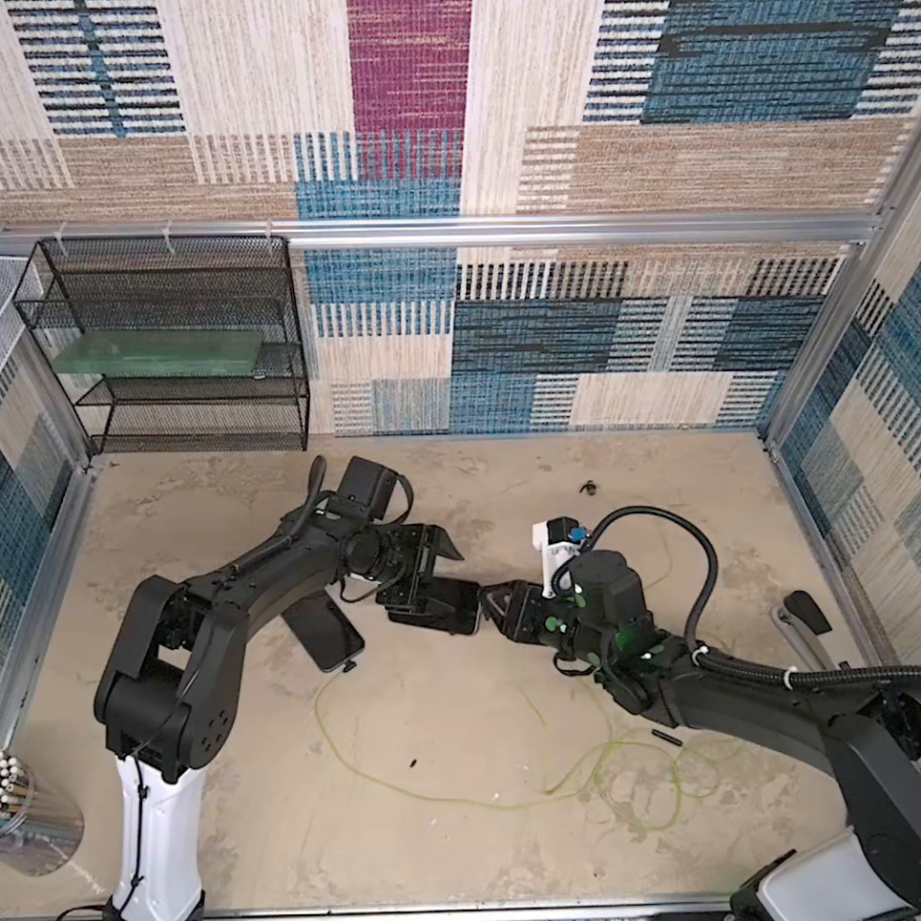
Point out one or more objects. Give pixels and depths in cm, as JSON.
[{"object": "black wire mesh shelf", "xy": [176, 340], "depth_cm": 109.3}, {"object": "green board on shelf", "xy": [88, 355], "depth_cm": 104.1}]
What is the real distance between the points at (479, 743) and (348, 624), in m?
0.237
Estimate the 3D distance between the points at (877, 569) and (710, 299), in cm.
45.4
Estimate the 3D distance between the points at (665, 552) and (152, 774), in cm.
81.0
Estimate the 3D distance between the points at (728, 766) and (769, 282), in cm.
68.3
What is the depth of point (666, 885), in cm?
80.2
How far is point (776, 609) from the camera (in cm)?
100.8
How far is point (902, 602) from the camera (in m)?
0.977
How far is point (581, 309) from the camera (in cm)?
109.2
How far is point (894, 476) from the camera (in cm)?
98.2
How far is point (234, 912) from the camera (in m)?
0.798
